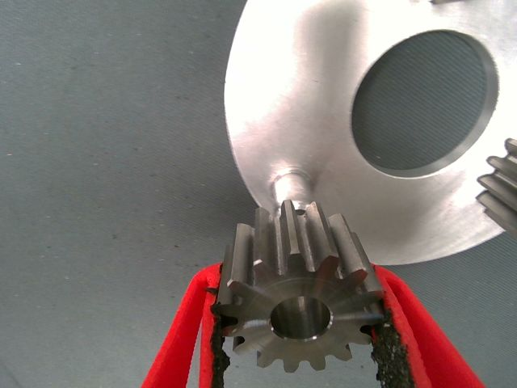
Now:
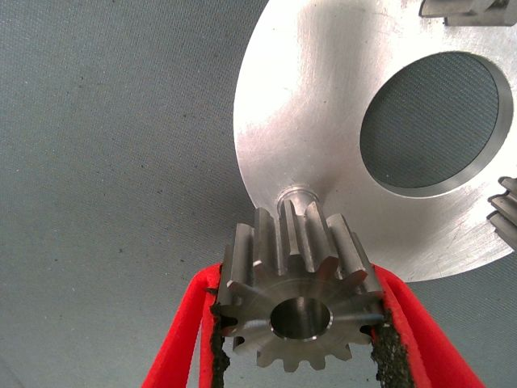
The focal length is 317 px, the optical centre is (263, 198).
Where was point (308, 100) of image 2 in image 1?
[300, 80]
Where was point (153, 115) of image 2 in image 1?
[146, 97]
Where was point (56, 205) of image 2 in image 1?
[49, 190]
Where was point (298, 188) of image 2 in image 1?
[291, 169]
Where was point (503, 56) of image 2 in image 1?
[489, 35]
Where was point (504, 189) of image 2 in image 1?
[492, 168]
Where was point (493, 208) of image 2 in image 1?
[483, 188]
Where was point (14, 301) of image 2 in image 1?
[7, 290]
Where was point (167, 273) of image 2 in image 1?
[161, 259]
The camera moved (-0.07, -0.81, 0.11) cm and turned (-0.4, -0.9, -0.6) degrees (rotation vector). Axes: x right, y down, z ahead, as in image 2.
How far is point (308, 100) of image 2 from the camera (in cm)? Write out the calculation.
Same point in image 1: (300, 80)
Lens distortion: small
With the camera's turn undone = (300, 80) rotated by (0.4, 0.9, 0.6) degrees = (306, 78)
Parallax in y = 78 - 100 = -22 px
Pixels from centre = 78 - 198 = -120 px
Depth = (focal length · move down - pixels from centre · move ahead) / parallax = (317 · (-0.81) - (-120) · 0.11) / (-22) = (-256.77 - (-13.2)) / (-22) = -243.57 / (-22) = 11.1 cm
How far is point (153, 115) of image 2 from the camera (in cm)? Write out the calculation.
Same point in image 1: (146, 97)
Lens distortion: small
With the camera's turn undone = (146, 97) rotated by (0.4, 0.9, 0.6) degrees = (152, 94)
Parallax in y = 94 - 115 = -21 px
Pixels from centre = 94 - 198 = -104 px
Depth = (focal length · move down - pixels from centre · move ahead) / parallax = (317 · (-0.81) - (-104) · 0.11) / (-21) = (-256.77 - (-11.44)) / (-21) = -245.33 / (-21) = 11.7 cm
